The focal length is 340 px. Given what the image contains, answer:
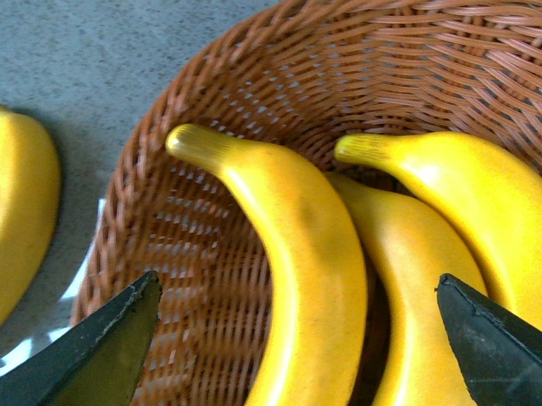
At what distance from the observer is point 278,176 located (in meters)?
0.133

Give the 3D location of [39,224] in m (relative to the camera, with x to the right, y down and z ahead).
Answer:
(-0.147, 0.011, 0.212)

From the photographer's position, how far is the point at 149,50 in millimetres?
232

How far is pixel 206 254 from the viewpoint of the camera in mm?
184

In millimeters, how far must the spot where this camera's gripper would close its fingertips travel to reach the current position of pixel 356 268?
40

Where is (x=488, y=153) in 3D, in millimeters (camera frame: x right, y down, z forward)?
(88, -22, 136)

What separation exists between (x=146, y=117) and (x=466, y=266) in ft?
0.486

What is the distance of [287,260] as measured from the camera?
129mm

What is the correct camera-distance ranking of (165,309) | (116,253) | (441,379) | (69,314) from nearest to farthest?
(441,379) < (116,253) < (165,309) < (69,314)

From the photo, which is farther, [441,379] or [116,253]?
[116,253]

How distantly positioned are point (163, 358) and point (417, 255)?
5.14 inches

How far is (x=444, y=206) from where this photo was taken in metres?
0.140

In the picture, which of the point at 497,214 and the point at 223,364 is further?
the point at 223,364

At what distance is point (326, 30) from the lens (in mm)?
143

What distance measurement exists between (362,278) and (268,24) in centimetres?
11.3

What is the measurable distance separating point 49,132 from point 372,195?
227mm

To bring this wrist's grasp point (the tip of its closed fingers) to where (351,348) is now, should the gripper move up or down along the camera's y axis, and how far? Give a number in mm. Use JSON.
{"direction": "down", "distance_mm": 31}

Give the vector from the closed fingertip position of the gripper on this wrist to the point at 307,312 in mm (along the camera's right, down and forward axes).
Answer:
(6, 17, 24)

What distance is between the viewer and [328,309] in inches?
4.90

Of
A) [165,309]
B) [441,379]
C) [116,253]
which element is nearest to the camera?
[441,379]

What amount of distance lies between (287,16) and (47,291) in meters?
0.222

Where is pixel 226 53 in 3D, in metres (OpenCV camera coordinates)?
(-0.019, -0.066, 0.144)

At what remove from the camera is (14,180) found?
20.0cm

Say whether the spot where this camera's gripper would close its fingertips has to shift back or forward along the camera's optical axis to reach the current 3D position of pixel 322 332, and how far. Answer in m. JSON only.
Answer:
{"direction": "forward", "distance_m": 0.023}

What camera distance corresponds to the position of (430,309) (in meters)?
0.128

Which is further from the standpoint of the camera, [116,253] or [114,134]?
[114,134]

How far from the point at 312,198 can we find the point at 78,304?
109 millimetres
